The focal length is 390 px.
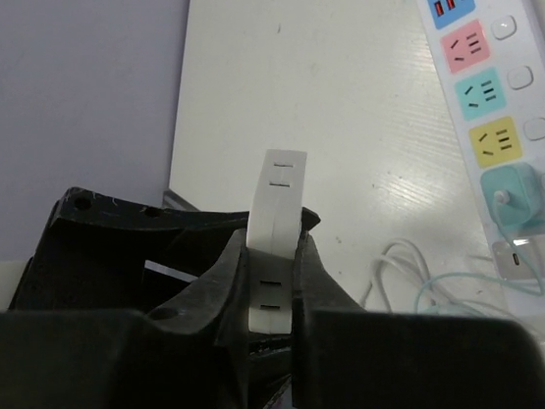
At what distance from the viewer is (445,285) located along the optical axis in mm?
379

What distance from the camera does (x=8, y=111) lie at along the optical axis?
530 mm

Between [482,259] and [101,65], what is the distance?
0.574 meters

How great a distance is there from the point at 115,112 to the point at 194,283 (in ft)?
1.994

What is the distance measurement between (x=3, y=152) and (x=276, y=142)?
14.96 inches

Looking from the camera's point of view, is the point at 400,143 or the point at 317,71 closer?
the point at 400,143

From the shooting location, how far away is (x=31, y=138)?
0.562 meters

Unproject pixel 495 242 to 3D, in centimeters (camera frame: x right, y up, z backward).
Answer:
(15.6, -2.7, -26.3)

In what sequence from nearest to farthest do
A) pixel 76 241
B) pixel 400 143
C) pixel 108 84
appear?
pixel 76 241 < pixel 400 143 < pixel 108 84

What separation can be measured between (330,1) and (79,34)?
0.362 meters

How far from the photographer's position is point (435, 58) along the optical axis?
1.078 ft

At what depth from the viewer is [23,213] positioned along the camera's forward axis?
1.942ft

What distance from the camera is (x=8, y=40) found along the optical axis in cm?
50.0

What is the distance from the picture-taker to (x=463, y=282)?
1.201 feet

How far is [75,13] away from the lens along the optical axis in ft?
1.761

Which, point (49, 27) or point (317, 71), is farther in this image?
point (49, 27)

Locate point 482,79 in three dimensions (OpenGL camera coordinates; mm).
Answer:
(172, 102, -303)
